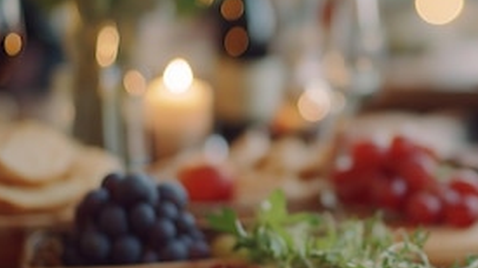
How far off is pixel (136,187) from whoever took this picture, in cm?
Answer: 104.2
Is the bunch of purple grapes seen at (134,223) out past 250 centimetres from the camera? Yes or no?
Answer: No.
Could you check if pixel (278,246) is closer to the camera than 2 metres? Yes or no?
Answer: Yes.
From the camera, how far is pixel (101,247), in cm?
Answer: 102.4
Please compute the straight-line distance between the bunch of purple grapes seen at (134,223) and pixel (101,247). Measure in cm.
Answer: 2.6
